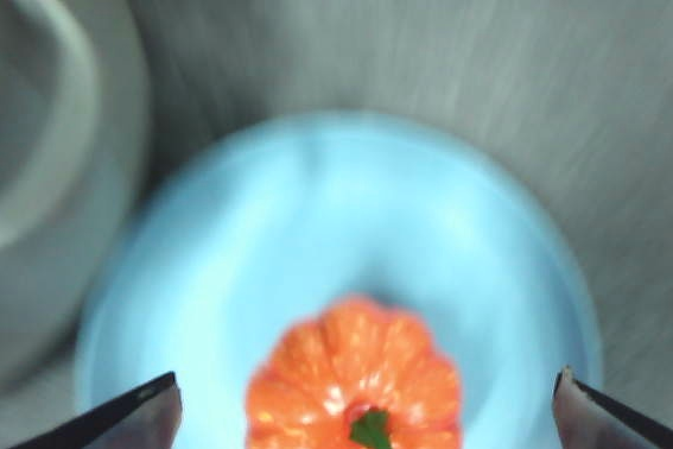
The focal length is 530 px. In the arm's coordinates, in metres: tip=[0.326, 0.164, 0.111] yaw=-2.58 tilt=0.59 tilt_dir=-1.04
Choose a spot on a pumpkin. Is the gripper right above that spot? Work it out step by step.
Pumpkin: pixel (354, 409)
Spot straight below the gripper: (364, 390)
Error right in the image ≈ -0.002 m
Error up in the image ≈ -0.006 m
Image right, in the arm's axes = (cos(yaw), sin(yaw)) = (cos(-2.58), sin(-2.58)) = (-0.846, -0.533)
Image up, in the arm's axes = (-sin(yaw), cos(yaw)) = (0.533, -0.846)
Move = error right * image right + error up * image up = -0.002 * (-0.846, -0.533) + (-0.006) * (0.533, -0.846) = (-0.002, 0.006) m
Target = tip + move = (0.326, 0.164) + (-0.002, 0.006) = (0.324, 0.170) m
Length of the move = sqrt((-0.002)^2 + 0.006^2) = 0.006 m
Lined up (within 0.02 m)? 0.006 < 0.02, so yes
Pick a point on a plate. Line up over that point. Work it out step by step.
Plate: pixel (336, 215)
Spot straight below the gripper: (364, 390)
Error right in the image ≈ -0.013 m
Error up in the image ≈ 0.078 m
Image right, in the arm's axes = (cos(yaw), sin(yaw)) = (cos(-2.58), sin(-2.58)) = (-0.846, -0.533)
Image up, in the arm's axes = (-sin(yaw), cos(yaw)) = (0.533, -0.846)
Move = error right * image right + error up * image up = -0.013 * (-0.846, -0.533) + 0.078 * (0.533, -0.846) = (0.053, -0.059) m
Target = tip + move = (0.326, 0.164) + (0.053, -0.059) = (0.379, 0.105) m
Length of the move = sqrt(0.053^2 + (-0.059)^2) = 0.079 m
Lined up before the move (within 0.02 m)? 0.079 >= 0.02, so no
